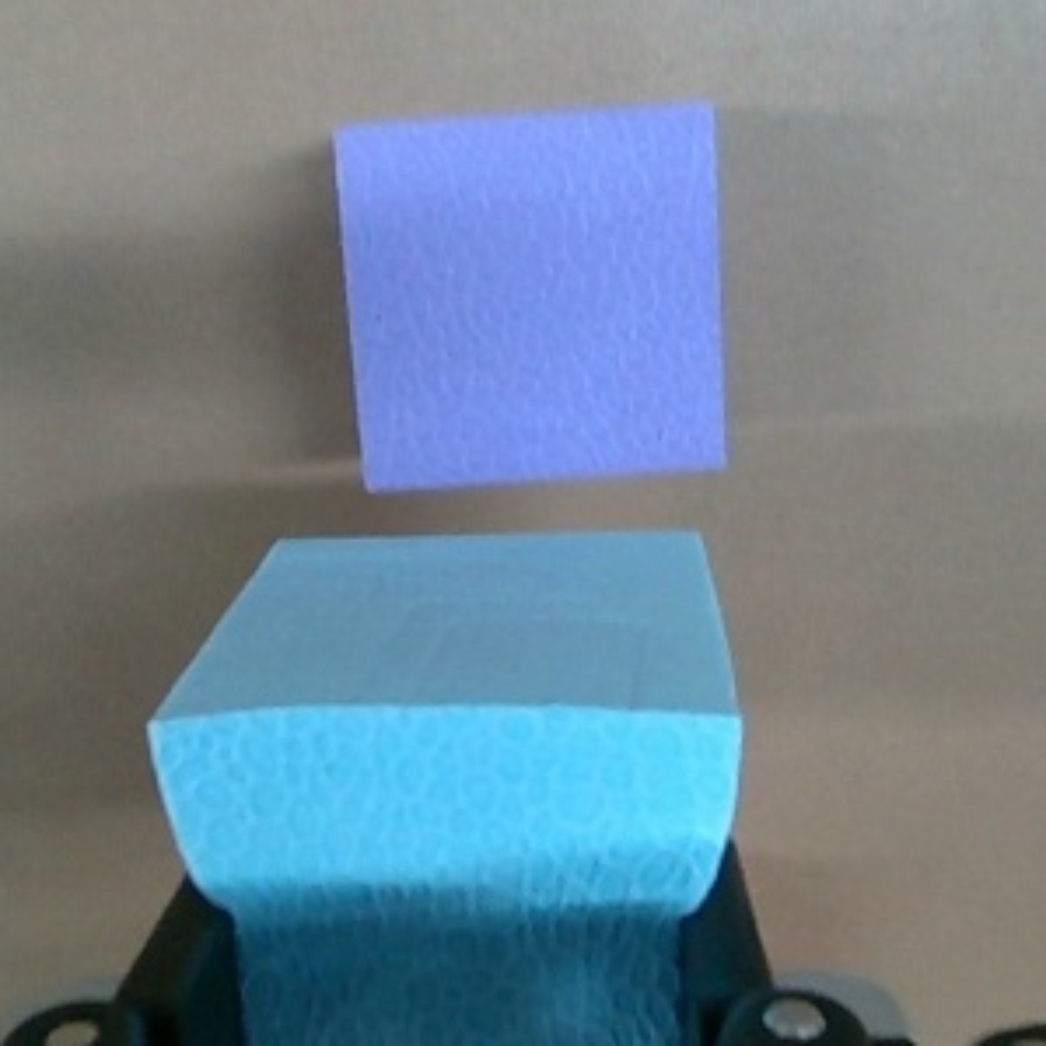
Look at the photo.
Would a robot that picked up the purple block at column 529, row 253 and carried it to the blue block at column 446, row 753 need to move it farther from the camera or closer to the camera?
closer

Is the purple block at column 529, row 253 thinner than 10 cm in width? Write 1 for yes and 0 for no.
1

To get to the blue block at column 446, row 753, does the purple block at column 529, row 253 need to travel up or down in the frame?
down

